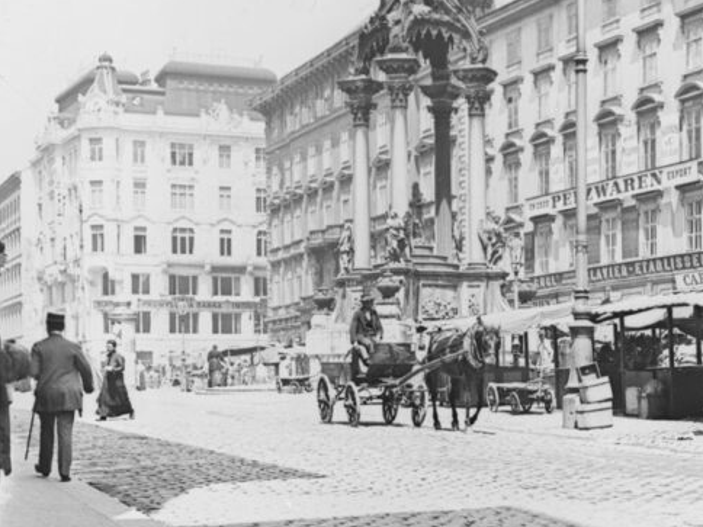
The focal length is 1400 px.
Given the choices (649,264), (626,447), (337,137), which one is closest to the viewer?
(626,447)

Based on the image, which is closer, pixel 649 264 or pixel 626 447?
pixel 626 447

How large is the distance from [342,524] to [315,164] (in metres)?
68.8

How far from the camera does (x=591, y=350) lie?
24.0 metres

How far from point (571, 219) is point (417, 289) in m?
20.0

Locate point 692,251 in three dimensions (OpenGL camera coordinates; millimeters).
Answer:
(11511, 392, -46935)

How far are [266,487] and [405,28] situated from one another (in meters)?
25.1

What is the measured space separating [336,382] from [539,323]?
10294mm

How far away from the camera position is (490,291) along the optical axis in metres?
37.9

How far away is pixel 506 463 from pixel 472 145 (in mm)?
23893

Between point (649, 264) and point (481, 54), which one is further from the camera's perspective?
point (649, 264)

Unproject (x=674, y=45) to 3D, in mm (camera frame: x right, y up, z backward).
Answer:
(11411, 7697, -49047)

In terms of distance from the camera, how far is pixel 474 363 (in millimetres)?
22819

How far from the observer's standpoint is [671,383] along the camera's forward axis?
1057 inches

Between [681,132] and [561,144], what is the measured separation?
7852 mm

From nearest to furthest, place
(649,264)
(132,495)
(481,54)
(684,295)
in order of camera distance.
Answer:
(132,495) → (684,295) → (481,54) → (649,264)

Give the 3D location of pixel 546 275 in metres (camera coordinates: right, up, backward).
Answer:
(7.88, -0.47, -56.27)

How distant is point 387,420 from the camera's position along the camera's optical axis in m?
25.7

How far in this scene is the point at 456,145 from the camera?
206 feet

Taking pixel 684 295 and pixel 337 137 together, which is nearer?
pixel 684 295

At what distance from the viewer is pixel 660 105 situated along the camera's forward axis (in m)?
49.4

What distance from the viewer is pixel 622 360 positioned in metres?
29.5

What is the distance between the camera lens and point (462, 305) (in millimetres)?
37541
